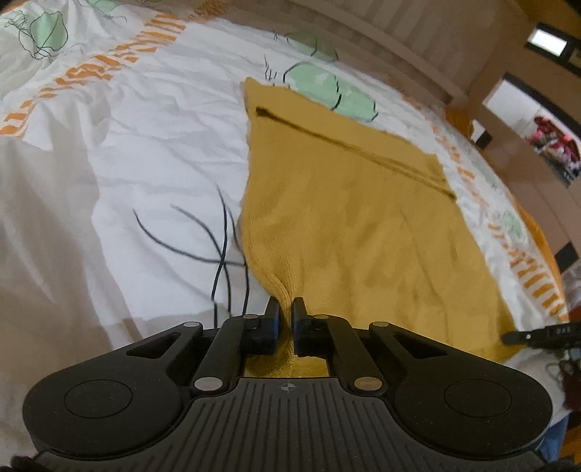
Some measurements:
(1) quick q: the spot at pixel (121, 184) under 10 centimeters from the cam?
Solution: no
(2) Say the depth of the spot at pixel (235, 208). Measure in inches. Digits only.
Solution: 8.1
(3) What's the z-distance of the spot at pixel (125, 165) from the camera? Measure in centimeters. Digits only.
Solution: 18.7
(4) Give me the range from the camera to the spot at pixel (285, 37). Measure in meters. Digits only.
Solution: 0.762
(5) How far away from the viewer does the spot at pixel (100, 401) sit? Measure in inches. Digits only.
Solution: 1.8
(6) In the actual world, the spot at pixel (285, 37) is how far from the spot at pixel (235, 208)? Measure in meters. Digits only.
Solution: 0.900
